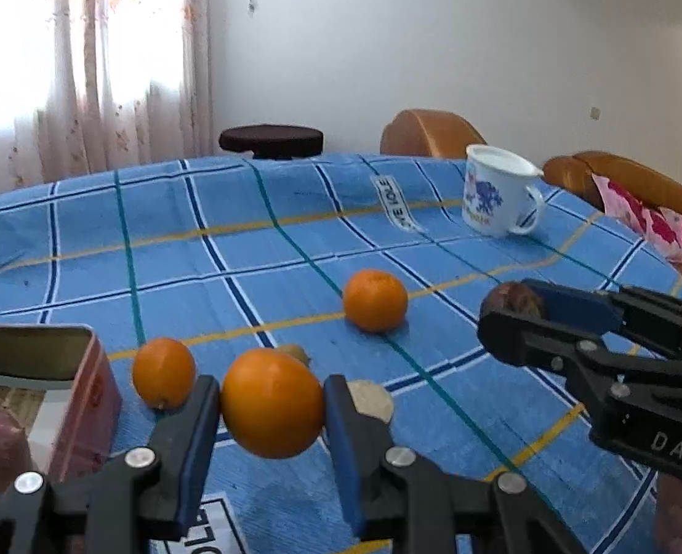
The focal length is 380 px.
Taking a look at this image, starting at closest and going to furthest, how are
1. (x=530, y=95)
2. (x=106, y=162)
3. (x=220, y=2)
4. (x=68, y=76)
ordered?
(x=68, y=76)
(x=106, y=162)
(x=220, y=2)
(x=530, y=95)

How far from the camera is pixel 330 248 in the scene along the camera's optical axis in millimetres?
369

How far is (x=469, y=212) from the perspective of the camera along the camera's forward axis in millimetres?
472

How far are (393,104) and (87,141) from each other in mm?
1884

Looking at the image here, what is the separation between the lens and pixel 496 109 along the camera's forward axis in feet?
7.557

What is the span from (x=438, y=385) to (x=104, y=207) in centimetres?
35.1

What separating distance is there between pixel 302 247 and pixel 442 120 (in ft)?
4.426

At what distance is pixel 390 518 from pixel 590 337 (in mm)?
99

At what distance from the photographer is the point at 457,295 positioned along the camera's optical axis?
0.314 m

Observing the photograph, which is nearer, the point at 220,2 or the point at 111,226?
the point at 111,226

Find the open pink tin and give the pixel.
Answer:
[85, 357]

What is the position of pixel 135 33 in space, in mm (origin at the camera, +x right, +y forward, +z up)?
(-912, 1326, 1198)

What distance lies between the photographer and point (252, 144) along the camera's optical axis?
194.4cm

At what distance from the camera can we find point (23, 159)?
33.20 inches

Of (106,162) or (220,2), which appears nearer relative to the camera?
(106,162)

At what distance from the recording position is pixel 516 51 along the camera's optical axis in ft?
6.920

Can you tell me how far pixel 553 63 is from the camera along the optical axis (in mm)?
2126

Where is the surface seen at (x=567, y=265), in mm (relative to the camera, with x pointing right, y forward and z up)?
(279, 400, 16)

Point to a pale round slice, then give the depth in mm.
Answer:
(369,398), 173 mm
